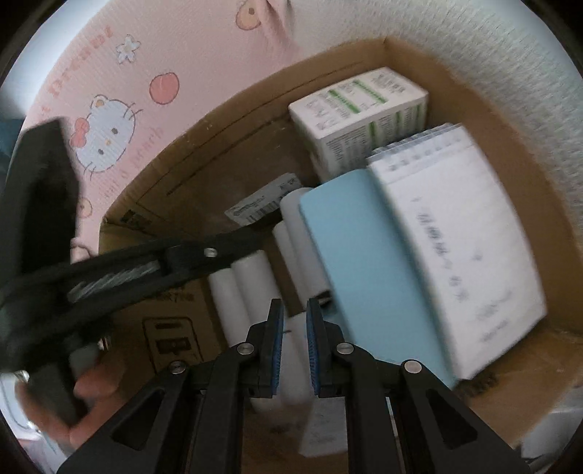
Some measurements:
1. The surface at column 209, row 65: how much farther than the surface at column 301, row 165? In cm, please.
6.4 cm
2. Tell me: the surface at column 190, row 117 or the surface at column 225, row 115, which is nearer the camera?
the surface at column 225, row 115
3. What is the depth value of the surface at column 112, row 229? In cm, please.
17.2 cm
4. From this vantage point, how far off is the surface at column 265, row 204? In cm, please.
23.7 cm
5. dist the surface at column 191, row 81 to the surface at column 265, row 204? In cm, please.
29.8 cm
